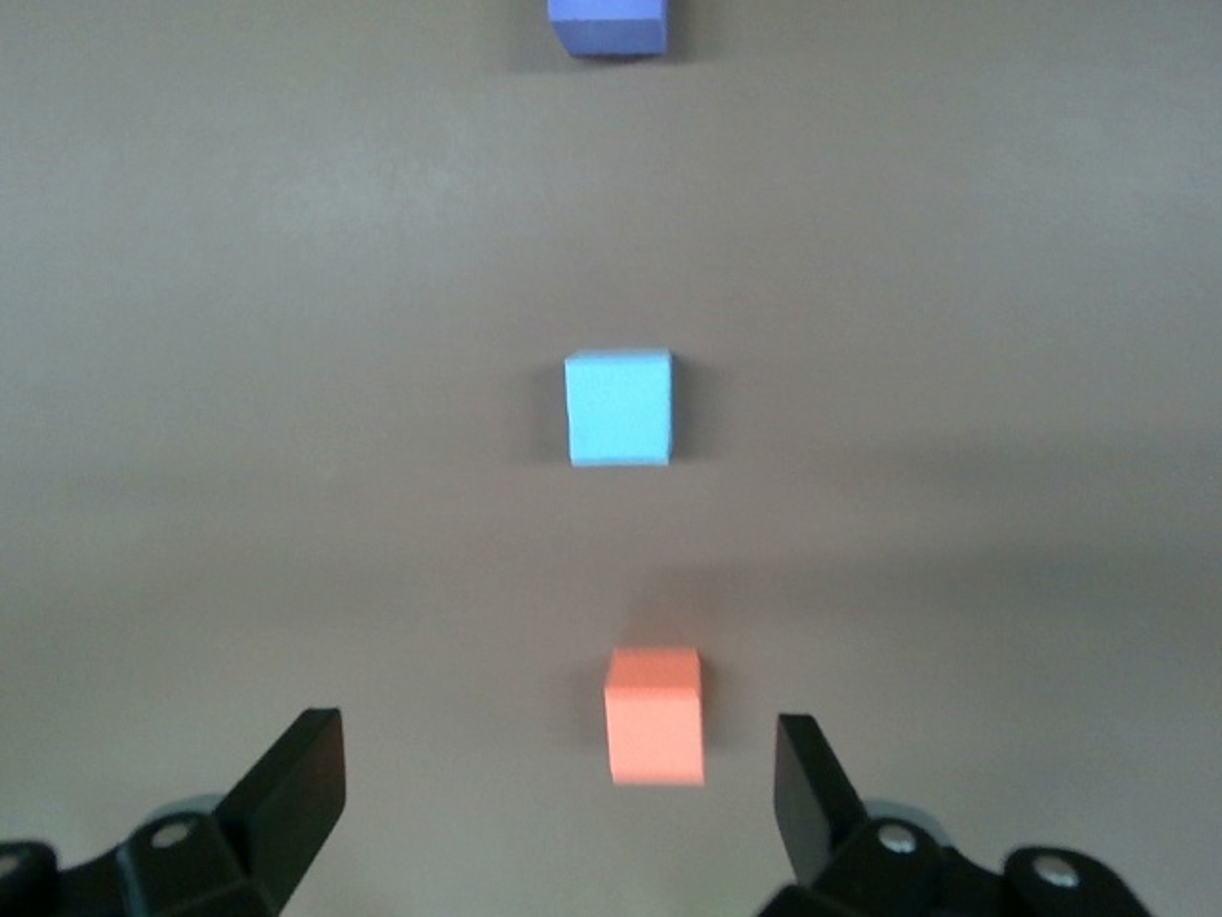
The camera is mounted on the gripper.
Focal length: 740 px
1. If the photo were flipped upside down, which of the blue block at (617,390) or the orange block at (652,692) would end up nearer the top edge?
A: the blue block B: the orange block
B
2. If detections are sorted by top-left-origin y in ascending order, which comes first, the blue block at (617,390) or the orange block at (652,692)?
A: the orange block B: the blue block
B
